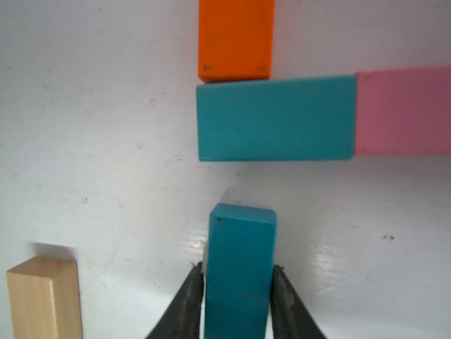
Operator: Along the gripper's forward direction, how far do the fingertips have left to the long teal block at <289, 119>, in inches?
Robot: 0.4
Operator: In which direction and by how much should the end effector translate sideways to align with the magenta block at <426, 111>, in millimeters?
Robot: right: 62
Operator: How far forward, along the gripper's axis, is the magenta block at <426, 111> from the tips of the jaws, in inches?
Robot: 0.2
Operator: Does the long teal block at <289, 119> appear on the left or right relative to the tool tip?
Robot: right
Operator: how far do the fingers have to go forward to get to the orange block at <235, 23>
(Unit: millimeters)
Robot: 22
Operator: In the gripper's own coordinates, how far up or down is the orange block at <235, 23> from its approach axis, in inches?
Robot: up: 4.0
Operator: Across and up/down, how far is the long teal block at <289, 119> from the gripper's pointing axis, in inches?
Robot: right: 0.7, then up: 2.8
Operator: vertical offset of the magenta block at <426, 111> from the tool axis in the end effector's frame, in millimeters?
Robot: up: 75
